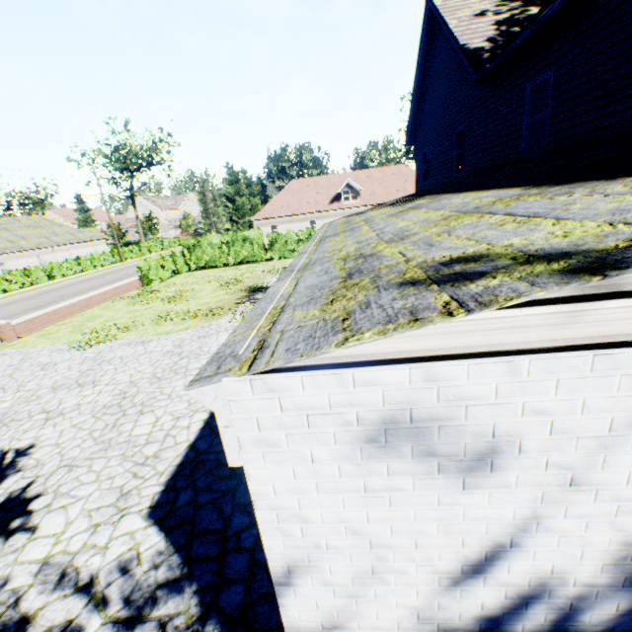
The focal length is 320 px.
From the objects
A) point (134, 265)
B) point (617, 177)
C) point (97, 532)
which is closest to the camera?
point (617, 177)

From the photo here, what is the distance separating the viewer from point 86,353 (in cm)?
1173

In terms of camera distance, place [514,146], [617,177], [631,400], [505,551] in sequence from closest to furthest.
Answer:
[631,400]
[505,551]
[617,177]
[514,146]

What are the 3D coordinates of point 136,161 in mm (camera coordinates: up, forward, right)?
(27800, 56844, -32241)

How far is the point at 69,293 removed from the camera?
82.0 feet

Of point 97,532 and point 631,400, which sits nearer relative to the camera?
point 631,400

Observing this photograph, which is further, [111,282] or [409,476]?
[111,282]

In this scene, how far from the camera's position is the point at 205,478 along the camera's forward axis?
528cm

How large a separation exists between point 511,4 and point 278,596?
16254 mm

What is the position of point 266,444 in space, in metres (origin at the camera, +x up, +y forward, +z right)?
(-0.49, 1.21, -0.19)

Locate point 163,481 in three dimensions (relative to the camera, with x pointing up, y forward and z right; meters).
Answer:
(-2.79, 5.34, -2.58)

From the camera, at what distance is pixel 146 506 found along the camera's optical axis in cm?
490

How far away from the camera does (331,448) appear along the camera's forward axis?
1.19m

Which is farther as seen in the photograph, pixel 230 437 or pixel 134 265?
pixel 134 265

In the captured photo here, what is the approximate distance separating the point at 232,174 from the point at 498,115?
37.2 meters

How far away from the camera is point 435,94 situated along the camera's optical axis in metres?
13.8

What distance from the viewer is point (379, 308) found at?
1.27m

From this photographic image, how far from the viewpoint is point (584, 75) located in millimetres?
5676

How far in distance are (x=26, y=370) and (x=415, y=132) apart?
69.0ft

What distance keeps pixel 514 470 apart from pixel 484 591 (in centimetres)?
68

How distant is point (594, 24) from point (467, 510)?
321 inches

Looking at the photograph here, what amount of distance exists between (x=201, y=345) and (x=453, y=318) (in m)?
11.0

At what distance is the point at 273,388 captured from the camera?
3.67 feet
